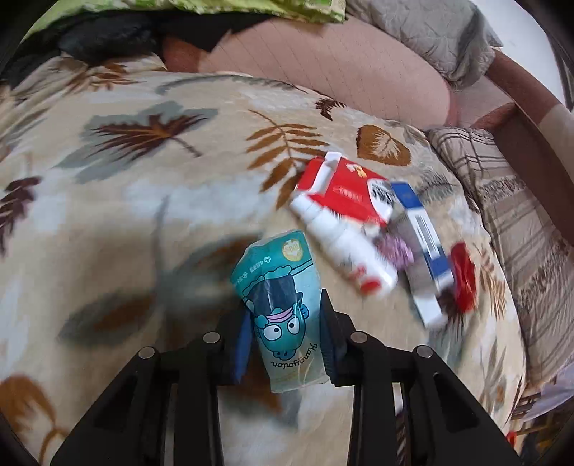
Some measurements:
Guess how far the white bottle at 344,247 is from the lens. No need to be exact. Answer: Looks like 15 centimetres.
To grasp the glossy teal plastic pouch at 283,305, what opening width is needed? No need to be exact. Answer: Around 3 centimetres across.
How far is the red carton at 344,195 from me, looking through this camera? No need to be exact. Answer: Somewhere near 17 centimetres.
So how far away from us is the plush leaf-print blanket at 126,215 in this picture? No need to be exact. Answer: I'd estimate 12 centimetres.
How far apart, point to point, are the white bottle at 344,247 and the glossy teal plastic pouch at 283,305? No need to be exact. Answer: My estimate is 7 centimetres.
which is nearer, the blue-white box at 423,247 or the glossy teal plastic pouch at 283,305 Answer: The glossy teal plastic pouch sits closer.
